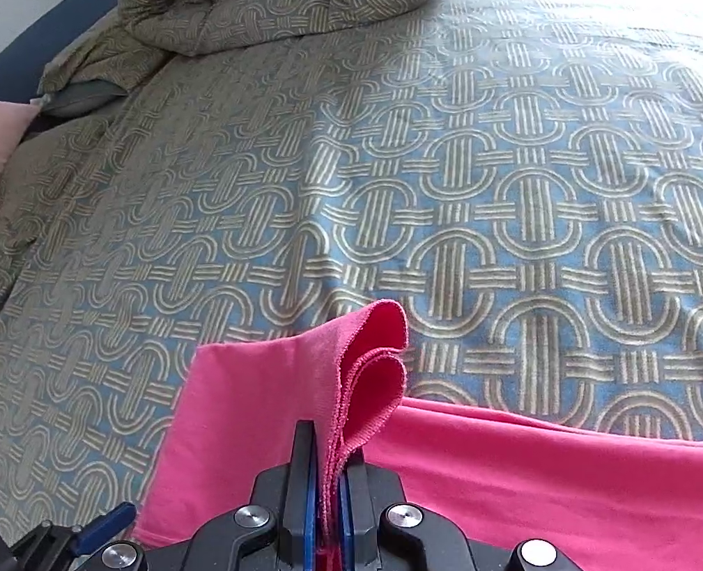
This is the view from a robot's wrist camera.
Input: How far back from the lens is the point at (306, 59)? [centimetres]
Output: 54.7 cm.
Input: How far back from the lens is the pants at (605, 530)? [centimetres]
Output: 16.0 cm.
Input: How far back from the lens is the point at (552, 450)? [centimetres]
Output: 19.2 cm.
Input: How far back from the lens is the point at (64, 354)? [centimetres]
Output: 38.8 cm.
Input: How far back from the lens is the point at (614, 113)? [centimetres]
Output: 31.0 cm.
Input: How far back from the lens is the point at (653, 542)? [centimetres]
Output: 14.4 cm.
